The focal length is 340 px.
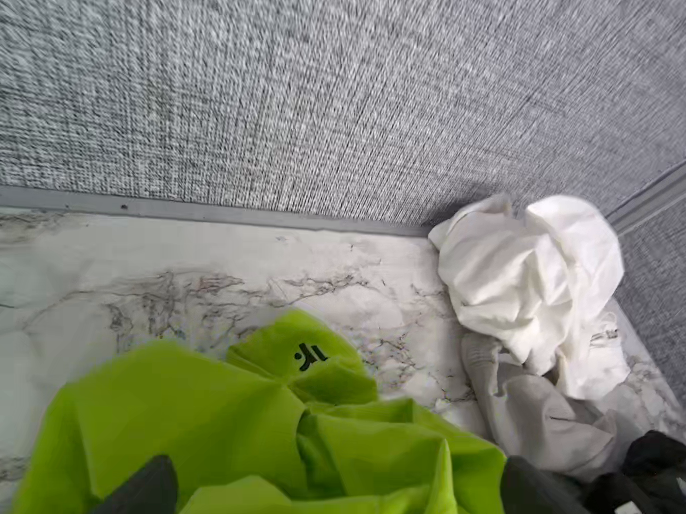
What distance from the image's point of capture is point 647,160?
0.563 meters

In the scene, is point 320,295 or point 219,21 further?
point 320,295

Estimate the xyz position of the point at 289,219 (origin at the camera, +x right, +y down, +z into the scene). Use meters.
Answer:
(-0.061, -0.039, 0.392)

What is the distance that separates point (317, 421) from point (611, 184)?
2.145 feet

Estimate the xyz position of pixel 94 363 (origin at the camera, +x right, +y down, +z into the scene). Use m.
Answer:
(-0.175, 0.071, 0.232)

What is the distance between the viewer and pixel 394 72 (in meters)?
0.328

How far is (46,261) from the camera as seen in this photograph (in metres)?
0.254

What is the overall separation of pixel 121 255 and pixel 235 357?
0.413 ft

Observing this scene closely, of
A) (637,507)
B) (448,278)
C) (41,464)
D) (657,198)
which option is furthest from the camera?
(657,198)

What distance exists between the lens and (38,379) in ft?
0.704

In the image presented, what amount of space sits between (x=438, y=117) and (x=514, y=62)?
8.2 cm

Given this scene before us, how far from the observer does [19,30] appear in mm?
230

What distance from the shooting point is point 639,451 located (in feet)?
1.039

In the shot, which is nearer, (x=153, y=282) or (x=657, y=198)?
(x=153, y=282)

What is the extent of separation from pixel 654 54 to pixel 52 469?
629 millimetres

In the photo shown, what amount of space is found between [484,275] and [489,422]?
137 millimetres

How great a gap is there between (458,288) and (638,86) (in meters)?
0.316

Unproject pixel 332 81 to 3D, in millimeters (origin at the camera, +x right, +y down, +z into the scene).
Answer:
(-9, -147, 317)

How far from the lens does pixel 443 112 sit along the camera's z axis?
1.246 ft

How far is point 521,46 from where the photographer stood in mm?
343

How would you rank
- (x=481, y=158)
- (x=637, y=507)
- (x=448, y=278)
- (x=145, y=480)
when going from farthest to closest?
1. (x=481, y=158)
2. (x=448, y=278)
3. (x=637, y=507)
4. (x=145, y=480)

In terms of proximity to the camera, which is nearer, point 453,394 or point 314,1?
point 314,1

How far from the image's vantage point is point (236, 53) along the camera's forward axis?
0.277 m
